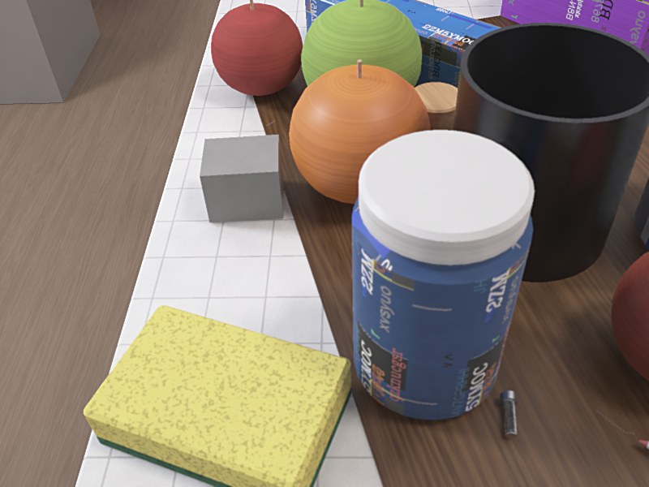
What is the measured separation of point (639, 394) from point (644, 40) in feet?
0.97

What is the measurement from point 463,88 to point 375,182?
105 mm

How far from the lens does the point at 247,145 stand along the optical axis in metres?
0.39

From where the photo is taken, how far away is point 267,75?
0.46m

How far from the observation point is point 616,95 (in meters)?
0.35

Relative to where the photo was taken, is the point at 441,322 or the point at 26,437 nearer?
the point at 441,322

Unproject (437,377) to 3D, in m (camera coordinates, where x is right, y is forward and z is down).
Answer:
(0.046, 0.269, 0.054)

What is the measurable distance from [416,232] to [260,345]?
110 mm

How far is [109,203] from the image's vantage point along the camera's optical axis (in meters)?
1.67

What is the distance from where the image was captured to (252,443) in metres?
0.27

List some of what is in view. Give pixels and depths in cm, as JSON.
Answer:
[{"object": "sponge", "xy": [222, 402], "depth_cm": 28.0}, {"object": "mug", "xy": [560, 148], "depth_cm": 29.4}, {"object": "jar", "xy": [436, 269], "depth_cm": 23.0}, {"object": "block", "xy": [242, 178], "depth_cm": 37.6}]

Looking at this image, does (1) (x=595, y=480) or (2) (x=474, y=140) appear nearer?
(2) (x=474, y=140)

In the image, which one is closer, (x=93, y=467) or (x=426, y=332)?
(x=426, y=332)

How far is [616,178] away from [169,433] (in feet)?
0.76

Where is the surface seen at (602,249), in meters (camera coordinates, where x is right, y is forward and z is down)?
(0.152, 0.363, 0.003)

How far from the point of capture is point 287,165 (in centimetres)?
43.4

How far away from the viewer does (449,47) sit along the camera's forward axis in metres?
0.46

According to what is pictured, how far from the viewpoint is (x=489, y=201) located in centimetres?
22.9
